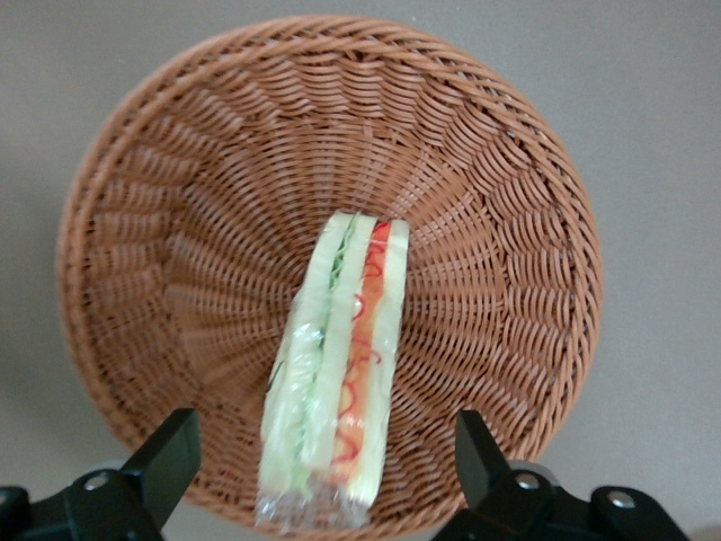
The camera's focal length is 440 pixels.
depth of the sandwich
Roughly is fine. If something is missing from the image, reply skip.
The sandwich sits about 19 cm away.
Locate the basket and estimate the distance from the camera (cm). If something is missing from the image, reply skip.
(170, 225), 27 cm
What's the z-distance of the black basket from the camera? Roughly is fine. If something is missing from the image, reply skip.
skip
